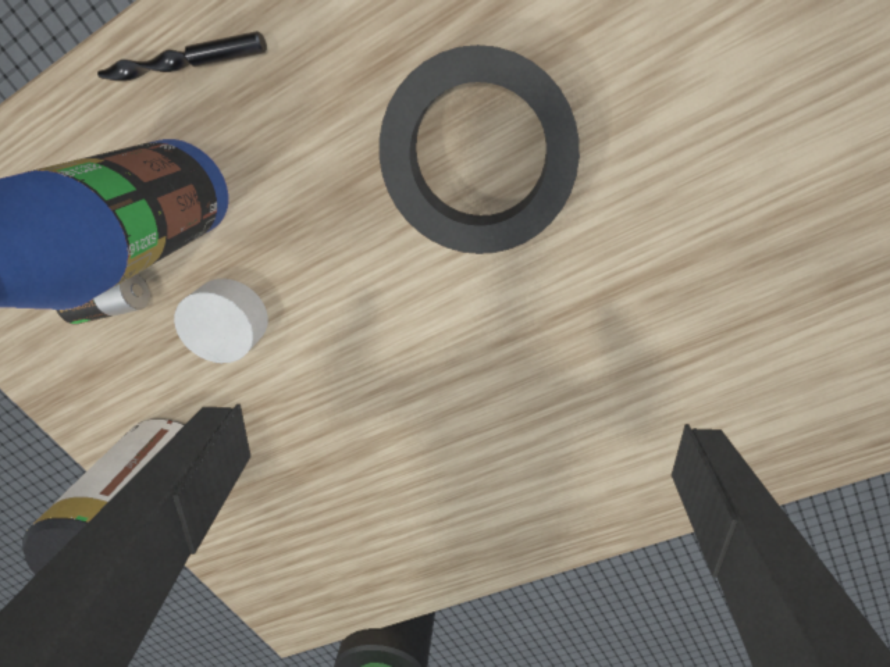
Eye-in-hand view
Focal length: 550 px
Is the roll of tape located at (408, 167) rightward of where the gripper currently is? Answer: Nope
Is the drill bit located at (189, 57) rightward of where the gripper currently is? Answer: Nope
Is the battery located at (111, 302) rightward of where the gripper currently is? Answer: Nope
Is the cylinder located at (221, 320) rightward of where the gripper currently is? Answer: Nope
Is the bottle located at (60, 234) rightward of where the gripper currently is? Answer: Nope
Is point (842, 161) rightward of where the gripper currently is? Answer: Yep
